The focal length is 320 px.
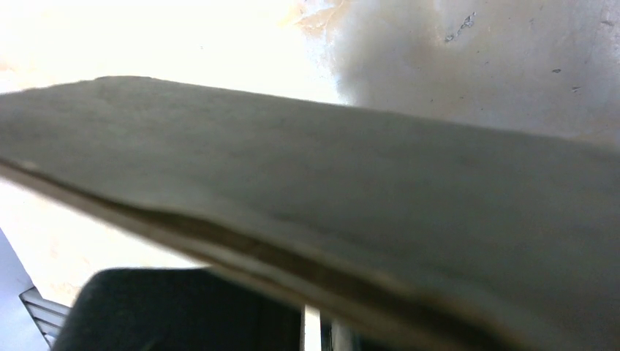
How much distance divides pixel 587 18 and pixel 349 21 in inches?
3.05

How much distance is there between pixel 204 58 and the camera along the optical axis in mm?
162

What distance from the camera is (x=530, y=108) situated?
111 mm

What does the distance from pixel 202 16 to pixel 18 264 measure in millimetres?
509

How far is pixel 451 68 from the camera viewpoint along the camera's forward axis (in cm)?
11.7

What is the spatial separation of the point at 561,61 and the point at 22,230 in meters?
0.505

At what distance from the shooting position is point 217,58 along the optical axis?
158 millimetres

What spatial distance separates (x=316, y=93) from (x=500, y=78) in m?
0.073

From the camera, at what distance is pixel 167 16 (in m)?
0.161

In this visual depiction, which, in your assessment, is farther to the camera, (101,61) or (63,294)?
(63,294)

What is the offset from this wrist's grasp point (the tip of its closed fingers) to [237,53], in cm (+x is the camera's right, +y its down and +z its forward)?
(-3.8, -7.8, 0.3)

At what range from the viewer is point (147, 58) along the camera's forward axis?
0.584 feet

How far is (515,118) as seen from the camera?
0.114 m

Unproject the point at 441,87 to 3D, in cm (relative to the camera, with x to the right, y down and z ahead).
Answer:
(4.8, -3.4, 12.1)

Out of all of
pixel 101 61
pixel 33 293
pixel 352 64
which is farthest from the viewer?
pixel 33 293

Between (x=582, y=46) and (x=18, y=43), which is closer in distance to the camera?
(x=582, y=46)

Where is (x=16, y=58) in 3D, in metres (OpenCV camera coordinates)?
(-0.222, -0.087, 0.233)

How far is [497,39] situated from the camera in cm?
10.8

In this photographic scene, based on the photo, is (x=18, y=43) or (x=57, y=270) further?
(x=57, y=270)

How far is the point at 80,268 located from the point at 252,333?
39.8 centimetres

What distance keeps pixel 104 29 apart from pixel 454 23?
19.0 centimetres

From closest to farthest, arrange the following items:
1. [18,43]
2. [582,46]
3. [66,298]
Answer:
[582,46], [18,43], [66,298]

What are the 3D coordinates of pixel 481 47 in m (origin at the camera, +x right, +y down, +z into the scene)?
(0.059, -0.045, 0.111)

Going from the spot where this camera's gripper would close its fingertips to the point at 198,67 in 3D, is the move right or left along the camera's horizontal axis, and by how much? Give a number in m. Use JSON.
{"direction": "left", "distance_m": 0.062}

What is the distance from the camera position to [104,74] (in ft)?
0.651

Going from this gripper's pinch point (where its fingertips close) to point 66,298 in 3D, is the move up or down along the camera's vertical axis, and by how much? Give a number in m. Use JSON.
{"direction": "down", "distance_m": 0.133}

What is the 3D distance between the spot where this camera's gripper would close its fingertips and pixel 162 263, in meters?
0.174
